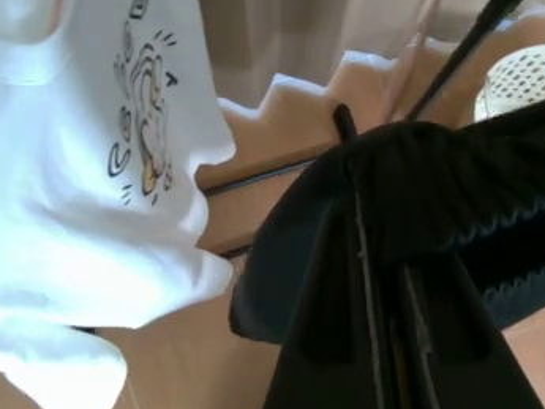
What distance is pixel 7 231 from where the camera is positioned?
304 mm

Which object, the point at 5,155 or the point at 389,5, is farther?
the point at 389,5

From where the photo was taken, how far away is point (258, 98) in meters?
1.252

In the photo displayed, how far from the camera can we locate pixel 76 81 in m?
0.363

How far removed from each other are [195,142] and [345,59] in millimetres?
720

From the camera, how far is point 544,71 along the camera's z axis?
115.4 centimetres

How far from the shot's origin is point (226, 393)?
120.3 cm

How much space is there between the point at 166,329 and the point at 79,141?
0.921 m

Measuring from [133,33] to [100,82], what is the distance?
0.080 metres

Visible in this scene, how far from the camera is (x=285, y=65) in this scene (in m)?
1.277

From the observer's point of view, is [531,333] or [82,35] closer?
[82,35]

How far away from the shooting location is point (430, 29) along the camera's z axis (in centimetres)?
127.2

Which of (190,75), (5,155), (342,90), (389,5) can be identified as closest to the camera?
(5,155)

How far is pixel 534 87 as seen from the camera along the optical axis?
1.221 meters

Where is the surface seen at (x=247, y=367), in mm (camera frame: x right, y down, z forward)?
(-51, 384, 1215)

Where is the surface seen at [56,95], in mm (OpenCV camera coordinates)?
(-129, -66, 338)

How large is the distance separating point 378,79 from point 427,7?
0.901ft

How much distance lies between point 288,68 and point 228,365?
0.728 metres

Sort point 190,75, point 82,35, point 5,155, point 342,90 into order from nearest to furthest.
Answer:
point 5,155 → point 82,35 → point 190,75 → point 342,90

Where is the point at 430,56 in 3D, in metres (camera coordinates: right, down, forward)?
(0.444, -0.411, 1.396)

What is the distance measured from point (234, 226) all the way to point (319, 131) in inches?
12.76

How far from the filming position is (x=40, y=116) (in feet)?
1.066

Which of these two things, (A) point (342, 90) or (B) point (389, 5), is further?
(A) point (342, 90)
